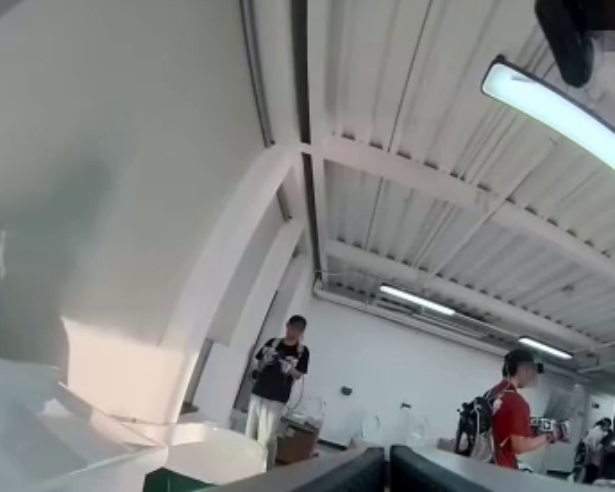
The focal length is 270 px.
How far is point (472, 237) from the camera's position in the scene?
222.1 cm

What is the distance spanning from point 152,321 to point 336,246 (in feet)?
7.793

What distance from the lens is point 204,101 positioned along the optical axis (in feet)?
4.300

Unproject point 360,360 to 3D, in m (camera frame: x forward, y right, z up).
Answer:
(3.790, 0.751, -1.717)

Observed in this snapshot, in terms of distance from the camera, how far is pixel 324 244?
3.327m

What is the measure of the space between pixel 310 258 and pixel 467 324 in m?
2.498

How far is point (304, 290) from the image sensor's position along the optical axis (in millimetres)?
3730

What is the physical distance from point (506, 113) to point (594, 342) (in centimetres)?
370.0

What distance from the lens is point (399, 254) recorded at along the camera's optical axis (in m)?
3.090

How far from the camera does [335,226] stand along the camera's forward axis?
314.2 cm

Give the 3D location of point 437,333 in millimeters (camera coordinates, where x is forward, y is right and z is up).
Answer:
(3613, 1939, -1280)

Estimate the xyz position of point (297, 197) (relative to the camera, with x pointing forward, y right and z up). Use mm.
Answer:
(2541, -91, 430)

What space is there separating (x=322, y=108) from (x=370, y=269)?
2.235 meters

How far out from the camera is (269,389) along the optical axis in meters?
2.110

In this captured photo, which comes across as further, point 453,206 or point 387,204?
point 387,204

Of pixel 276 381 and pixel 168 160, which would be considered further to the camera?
pixel 276 381

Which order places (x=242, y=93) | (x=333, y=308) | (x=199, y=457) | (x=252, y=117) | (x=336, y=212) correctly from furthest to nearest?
1. (x=333, y=308)
2. (x=336, y=212)
3. (x=252, y=117)
4. (x=242, y=93)
5. (x=199, y=457)

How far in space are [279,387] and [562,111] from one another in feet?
8.565

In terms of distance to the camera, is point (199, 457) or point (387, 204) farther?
point (387, 204)

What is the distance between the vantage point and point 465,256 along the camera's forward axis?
8.179 feet

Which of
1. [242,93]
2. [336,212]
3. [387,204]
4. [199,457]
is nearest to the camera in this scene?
[199,457]

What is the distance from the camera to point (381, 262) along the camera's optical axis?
3.262m

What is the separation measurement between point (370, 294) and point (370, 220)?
163.0cm
